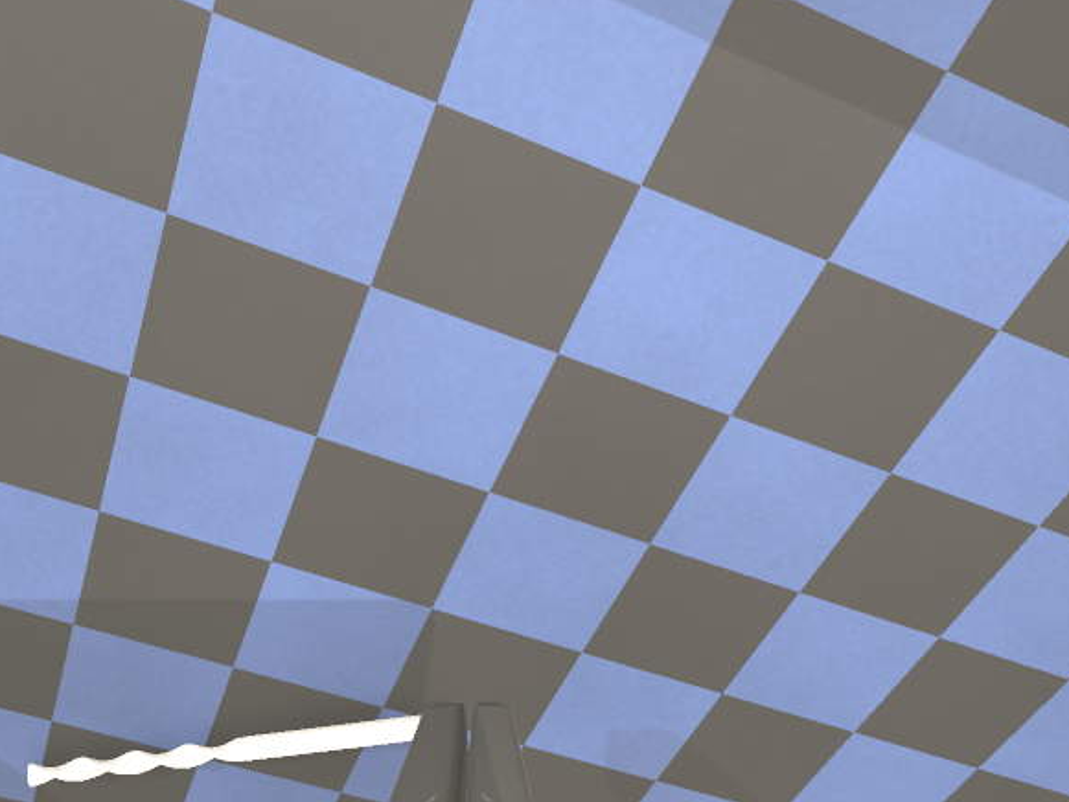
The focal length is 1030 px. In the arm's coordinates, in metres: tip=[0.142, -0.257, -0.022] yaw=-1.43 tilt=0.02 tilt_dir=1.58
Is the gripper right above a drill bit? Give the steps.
Drill bit: at (238, 749)
Going straight down, the gripper lands at: (482, 607)
Gap right in the picture ≈ -0.035 m
Gap up in the picture ≈ -0.026 m
Picture right, in the arm's axes = (cos(yaw), sin(yaw)) = (cos(-1.43), sin(-1.43)) = (0.140, -0.990)
Picture up, in the arm's axes = (-sin(yaw), cos(yaw)) = (0.990, 0.140)
Move = gap right × picture right + gap up × picture up = -0.035 × (0.140, -0.990) + (-0.026) × (0.990, 0.140) = (-0.031, 0.031) m
Target = tip + move = (0.142, -0.257) + (-0.031, 0.031) = (0.111, -0.226) m
Length of the move = √((-0.031)² + 0.031²) = 0.044 m
Lined up (within 0.02 m)? 0.044 ≥ 0.02, so no
